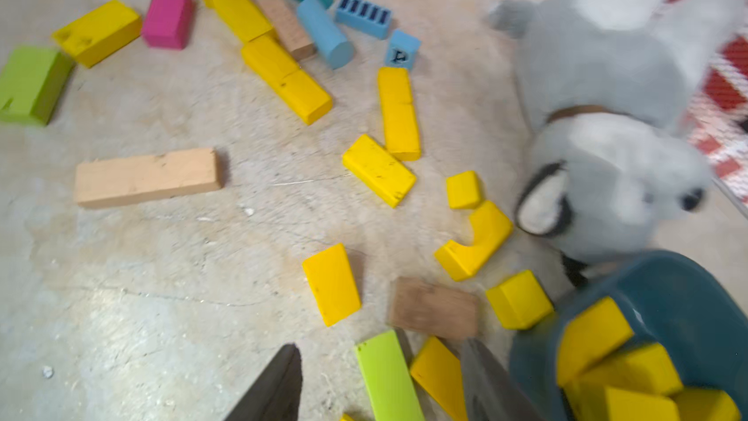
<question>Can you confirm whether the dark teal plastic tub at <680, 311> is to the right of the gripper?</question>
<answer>yes</answer>
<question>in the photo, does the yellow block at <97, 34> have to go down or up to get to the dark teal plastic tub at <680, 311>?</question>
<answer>down</answer>
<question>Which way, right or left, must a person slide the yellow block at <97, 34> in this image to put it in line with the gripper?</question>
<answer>right</answer>
